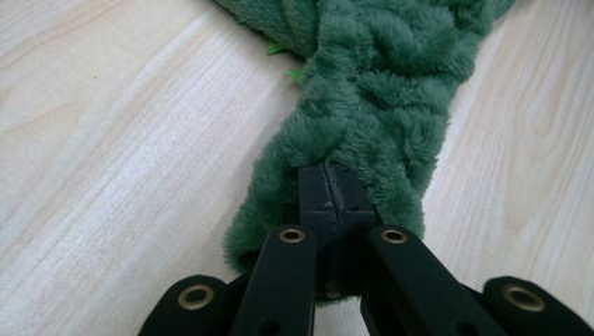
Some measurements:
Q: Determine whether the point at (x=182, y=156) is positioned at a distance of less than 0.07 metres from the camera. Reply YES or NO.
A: NO
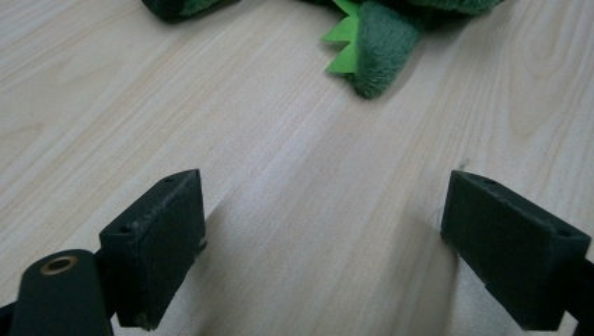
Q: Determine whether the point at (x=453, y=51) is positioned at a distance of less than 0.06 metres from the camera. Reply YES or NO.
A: NO
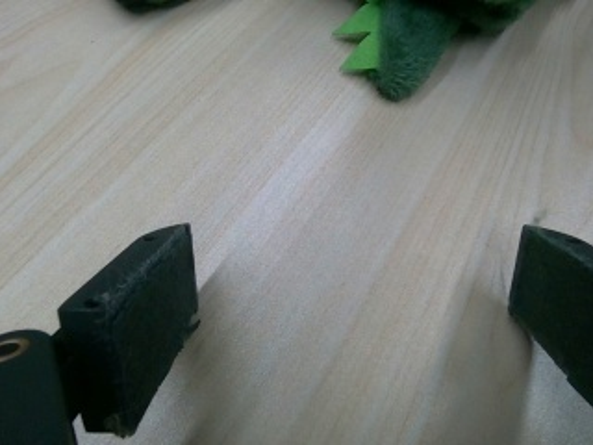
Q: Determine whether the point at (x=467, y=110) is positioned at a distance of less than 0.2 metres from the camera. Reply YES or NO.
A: YES
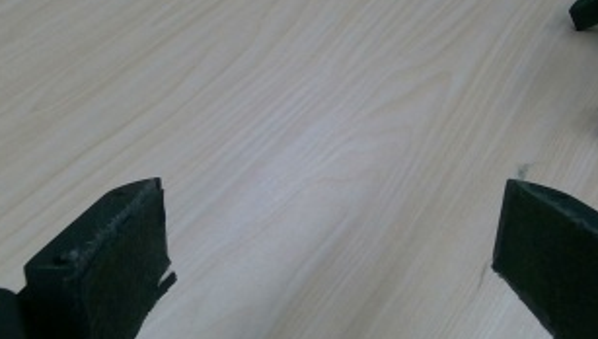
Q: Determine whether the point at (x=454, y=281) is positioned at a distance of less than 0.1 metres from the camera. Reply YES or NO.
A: NO
